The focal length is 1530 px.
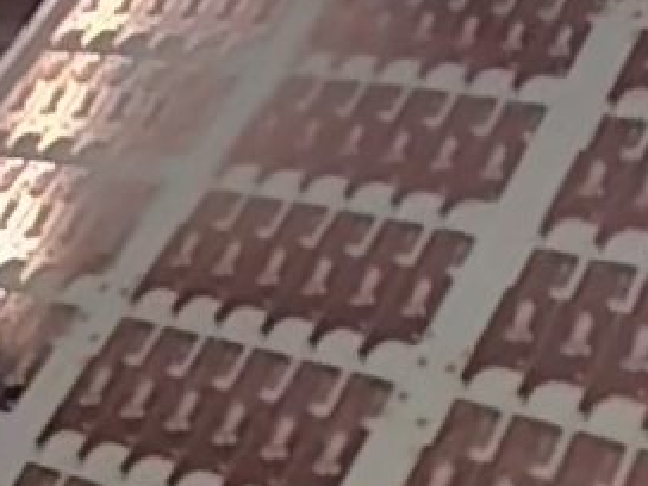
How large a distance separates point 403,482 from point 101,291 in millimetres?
103

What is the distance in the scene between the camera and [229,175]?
40.3 cm

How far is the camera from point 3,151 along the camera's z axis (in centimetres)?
43.8

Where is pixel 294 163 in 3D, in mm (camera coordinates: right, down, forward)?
(-8, -21, 398)

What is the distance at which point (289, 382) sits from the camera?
0.345m

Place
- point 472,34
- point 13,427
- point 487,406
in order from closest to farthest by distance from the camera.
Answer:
point 487,406 < point 13,427 < point 472,34

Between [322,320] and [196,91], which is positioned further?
[196,91]

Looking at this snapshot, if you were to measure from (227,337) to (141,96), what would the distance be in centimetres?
10.1

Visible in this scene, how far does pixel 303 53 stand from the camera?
1.389 ft

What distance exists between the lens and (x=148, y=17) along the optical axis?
451mm

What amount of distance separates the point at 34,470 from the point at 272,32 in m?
0.149

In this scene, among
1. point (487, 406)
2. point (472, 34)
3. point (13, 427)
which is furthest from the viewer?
point (472, 34)

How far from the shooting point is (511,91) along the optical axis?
391mm

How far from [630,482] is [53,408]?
135 millimetres

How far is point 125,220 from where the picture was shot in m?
0.401

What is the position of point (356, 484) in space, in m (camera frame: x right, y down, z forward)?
(0.006, 0.050, 0.322)

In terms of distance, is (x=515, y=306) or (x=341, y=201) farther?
(x=341, y=201)

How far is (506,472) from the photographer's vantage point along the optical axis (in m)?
0.315

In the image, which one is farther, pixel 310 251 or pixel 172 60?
pixel 172 60

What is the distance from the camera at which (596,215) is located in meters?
0.356

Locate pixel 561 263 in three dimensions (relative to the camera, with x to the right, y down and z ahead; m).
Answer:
(0.052, 0.004, 0.348)

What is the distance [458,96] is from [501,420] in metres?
0.102

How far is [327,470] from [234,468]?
21 millimetres
